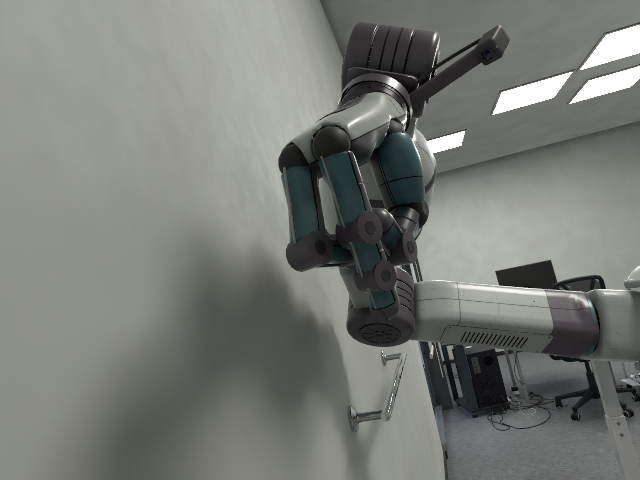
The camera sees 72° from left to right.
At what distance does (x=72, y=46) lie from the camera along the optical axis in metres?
0.304

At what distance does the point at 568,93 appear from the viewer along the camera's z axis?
4196 millimetres

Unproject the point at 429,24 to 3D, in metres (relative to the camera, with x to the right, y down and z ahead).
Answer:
(0.623, -1.227, 2.515)

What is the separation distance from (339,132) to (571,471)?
10.334ft

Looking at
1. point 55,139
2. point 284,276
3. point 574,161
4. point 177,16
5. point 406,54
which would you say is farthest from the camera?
point 574,161

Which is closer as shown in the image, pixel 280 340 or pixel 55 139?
pixel 55 139

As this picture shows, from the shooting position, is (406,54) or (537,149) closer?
(406,54)

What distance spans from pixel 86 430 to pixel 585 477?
3098 mm

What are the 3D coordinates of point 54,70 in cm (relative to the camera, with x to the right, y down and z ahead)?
(-16.9, -10.8, 28.2)

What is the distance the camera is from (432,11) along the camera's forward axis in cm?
239.5

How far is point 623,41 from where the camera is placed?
10.703ft

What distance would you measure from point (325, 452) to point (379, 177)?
0.461 meters

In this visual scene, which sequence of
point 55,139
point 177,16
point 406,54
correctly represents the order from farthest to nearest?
point 177,16 → point 406,54 → point 55,139

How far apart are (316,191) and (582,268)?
262.73 inches

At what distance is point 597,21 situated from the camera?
290.2 cm

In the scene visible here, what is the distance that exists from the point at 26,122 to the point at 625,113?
21.599ft

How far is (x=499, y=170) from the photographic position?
626.8 cm

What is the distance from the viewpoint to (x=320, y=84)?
4.786 feet

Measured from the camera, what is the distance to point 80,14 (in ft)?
1.052

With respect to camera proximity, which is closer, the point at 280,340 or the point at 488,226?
the point at 280,340

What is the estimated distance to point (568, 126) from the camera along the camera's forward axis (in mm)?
5406

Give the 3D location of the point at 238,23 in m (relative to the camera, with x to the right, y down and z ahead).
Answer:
(-0.130, -0.345, 0.704)

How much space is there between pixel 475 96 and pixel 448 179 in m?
2.735
